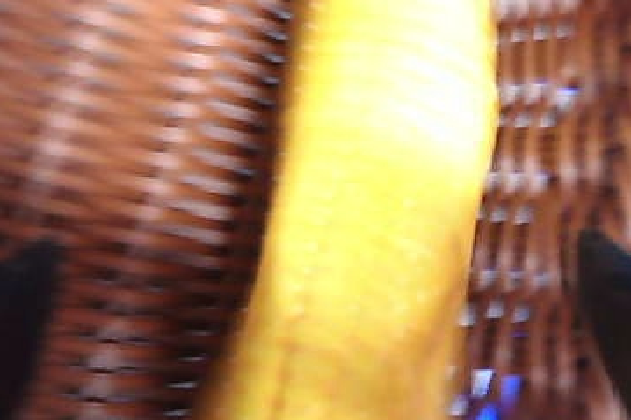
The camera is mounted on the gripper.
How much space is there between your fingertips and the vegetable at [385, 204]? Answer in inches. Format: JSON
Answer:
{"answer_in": 0.6}
